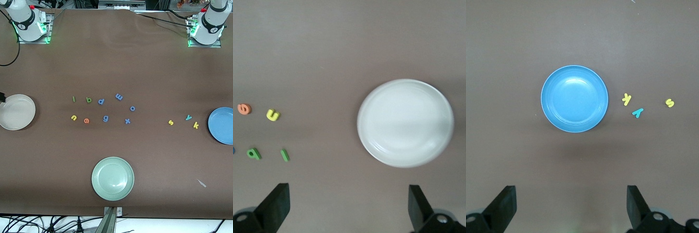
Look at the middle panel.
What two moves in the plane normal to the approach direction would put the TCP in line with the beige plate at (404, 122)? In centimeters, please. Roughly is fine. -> right: 10, up: 1
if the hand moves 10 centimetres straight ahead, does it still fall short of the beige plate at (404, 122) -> yes
